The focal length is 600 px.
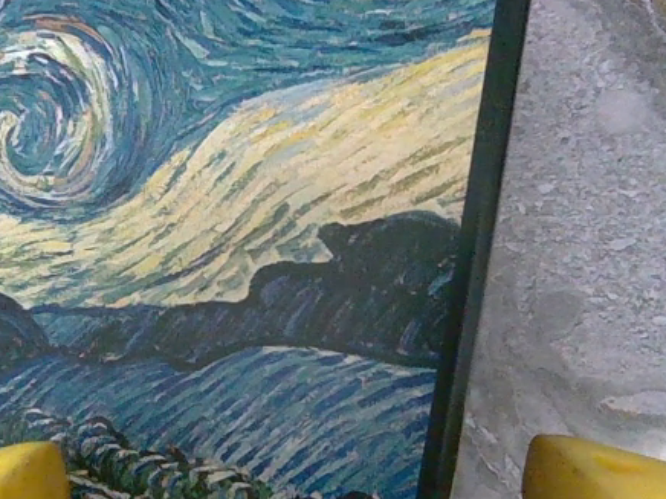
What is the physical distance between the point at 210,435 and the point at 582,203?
0.114 m

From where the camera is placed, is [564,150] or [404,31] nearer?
[404,31]

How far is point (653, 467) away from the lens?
0.082 metres

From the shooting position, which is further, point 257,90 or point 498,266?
point 498,266

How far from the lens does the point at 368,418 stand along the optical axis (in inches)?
3.41

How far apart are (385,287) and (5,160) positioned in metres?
0.068

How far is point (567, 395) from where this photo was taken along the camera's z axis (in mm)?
154

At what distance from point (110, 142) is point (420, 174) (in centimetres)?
5.0

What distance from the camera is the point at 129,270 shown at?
3.70 inches

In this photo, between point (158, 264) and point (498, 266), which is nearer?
point (158, 264)

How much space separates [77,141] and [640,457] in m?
0.098

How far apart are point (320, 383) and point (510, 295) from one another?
0.086m

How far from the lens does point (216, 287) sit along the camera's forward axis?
0.091m

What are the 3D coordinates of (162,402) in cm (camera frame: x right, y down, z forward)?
(-2.7, 2.4, 9.2)

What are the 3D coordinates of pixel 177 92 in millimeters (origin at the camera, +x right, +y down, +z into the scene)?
(-25, -25, 93)

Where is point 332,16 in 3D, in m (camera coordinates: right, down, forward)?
(0.000, -0.035, 0.089)

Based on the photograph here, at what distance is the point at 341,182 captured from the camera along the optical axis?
8.8 centimetres

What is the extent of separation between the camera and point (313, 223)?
8.9 centimetres

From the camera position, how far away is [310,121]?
8.9cm

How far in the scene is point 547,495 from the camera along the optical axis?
0.293 ft
